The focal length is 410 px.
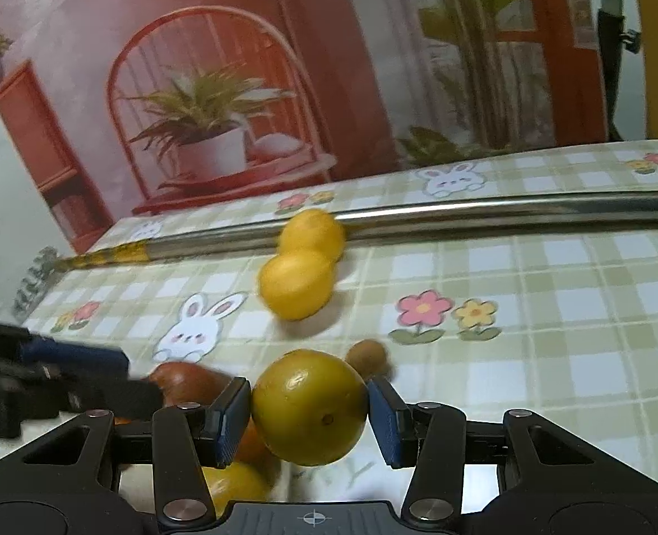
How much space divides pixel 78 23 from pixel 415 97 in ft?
2.17

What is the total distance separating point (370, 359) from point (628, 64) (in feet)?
3.06

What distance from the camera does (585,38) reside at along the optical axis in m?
0.51

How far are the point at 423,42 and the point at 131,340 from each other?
0.59 metres

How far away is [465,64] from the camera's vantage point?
59.2cm

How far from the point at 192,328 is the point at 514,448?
34.4 centimetres

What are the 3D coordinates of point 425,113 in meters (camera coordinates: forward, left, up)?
(0.659, -0.163, 0.259)

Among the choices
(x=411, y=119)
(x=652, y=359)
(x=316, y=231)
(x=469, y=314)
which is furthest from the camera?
(x=411, y=119)

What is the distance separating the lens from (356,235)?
1.309ft

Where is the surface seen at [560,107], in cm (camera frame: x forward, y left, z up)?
(58.8, -38.8, 26.9)

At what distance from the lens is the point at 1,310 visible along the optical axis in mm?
1060

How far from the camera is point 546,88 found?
0.58m

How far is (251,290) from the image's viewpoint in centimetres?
39.3

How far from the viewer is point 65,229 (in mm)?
929

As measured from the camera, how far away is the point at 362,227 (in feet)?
1.28

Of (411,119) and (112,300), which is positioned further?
(411,119)

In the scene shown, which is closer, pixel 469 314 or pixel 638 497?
pixel 638 497

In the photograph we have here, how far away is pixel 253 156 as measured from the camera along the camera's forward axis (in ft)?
2.48

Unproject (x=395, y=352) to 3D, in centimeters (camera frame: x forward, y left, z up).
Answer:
(28.0, -4.6, -5.7)

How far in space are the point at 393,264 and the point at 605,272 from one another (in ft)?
0.59

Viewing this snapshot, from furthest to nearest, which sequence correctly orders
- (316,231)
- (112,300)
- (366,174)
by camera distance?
(366,174) > (112,300) > (316,231)

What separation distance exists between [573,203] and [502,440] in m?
0.30

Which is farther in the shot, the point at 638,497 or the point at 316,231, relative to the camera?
the point at 316,231
